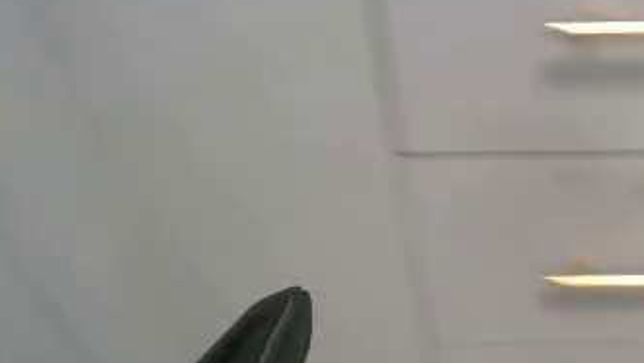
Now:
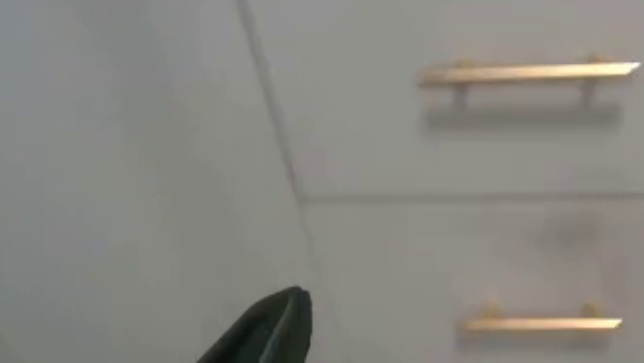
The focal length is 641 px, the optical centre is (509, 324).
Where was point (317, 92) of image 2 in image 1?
[438, 45]
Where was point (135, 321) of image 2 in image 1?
[203, 284]
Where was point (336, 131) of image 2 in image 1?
[452, 86]
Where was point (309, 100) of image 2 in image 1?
[428, 53]
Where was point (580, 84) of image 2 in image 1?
out of view
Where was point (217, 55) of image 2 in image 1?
[337, 5]
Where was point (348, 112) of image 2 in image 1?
[467, 66]
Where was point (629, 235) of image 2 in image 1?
out of view
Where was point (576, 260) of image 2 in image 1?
out of view
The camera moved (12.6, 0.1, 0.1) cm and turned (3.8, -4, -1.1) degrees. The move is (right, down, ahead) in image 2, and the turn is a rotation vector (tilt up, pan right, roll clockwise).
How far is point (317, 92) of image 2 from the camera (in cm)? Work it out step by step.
Match in image 1: (438, 45)
Lens distortion: small
Corrected for the turn = (438, 45) rotated by (-3.8, 4, 1.1) degrees = (489, 95)
Parallax in x = 489 − 317 = 172 px
Pixels from centre = 489 − 509 = -20 px
Depth = (focal length × move right − pixels from centre × move ahead) / parallax = (641 × 12.6 − (-20) × 0.1) / 172 = (8076.6 − (-2)) / 172 = 8078.6 / 172 = 47.0 cm
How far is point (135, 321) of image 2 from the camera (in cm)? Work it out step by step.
Match in image 1: (203, 284)
Lens distortion: small
Corrected for the turn = (203, 284) rotated by (-3.8, 4, 1.1) degrees = (257, 322)
Parallax in x = 257 − 135 = 122 px
Pixels from centre = 257 − 509 = -252 px
Depth = (focal length × move right − pixels from centre × move ahead) / parallax = (641 × 12.6 − (-252) × 0.1) / 122 = (8076.6 − (-25.2)) / 122 = 8101.8 / 122 = 66.4 cm
